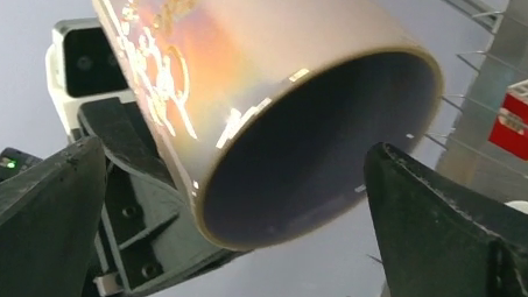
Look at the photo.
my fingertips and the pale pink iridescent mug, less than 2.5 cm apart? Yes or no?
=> no
